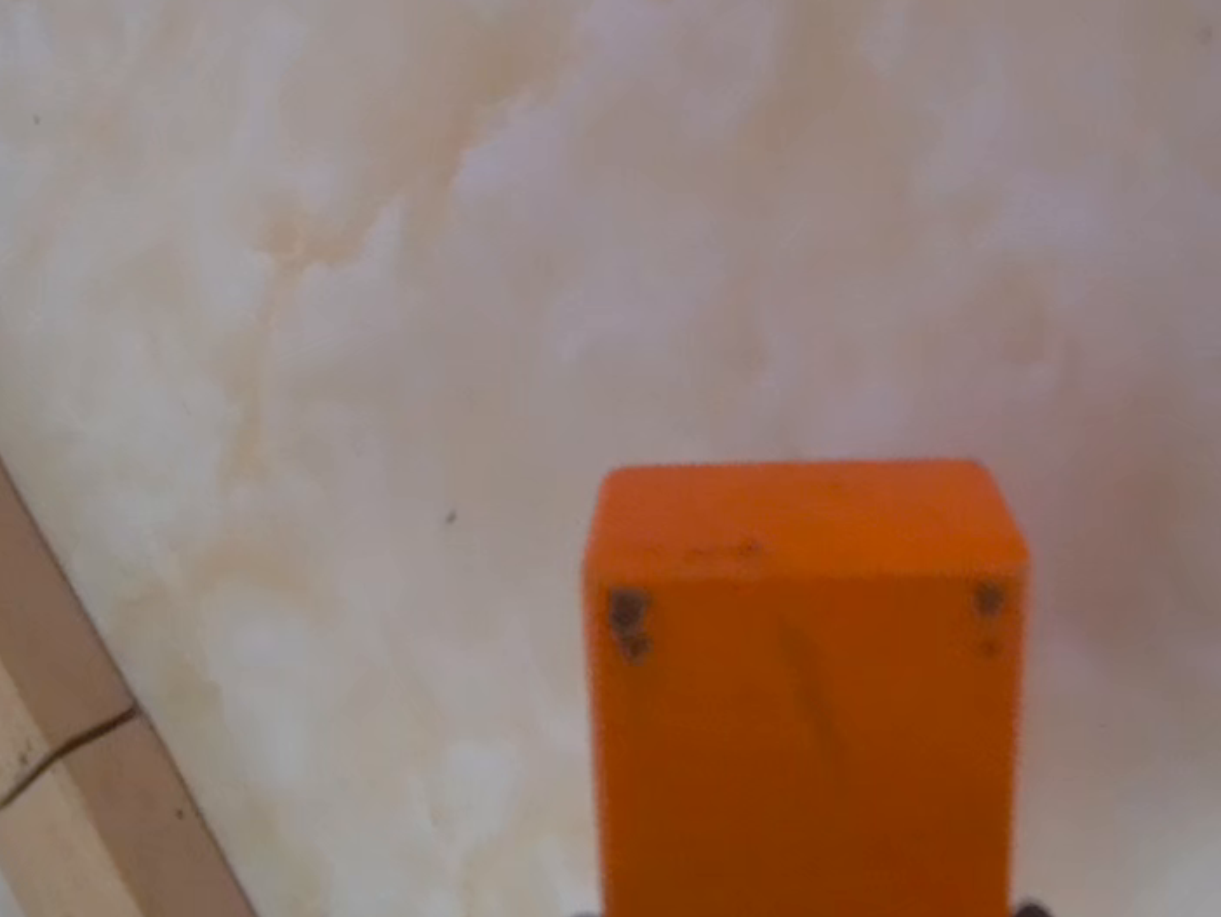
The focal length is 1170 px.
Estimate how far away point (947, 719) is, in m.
0.072
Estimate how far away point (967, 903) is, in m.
0.075
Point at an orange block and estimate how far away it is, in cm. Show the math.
Location: (797, 597)
Edges: (604, 911), (1007, 911)
Span in the image = 1007 − 604 = 403 px
Physical span ≈ 2.6 cm
Distance from the camera = focal length × physical span / span in the image = 1170 × 2.6 / 403 = 7.5 cm
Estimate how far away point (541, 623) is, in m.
0.144
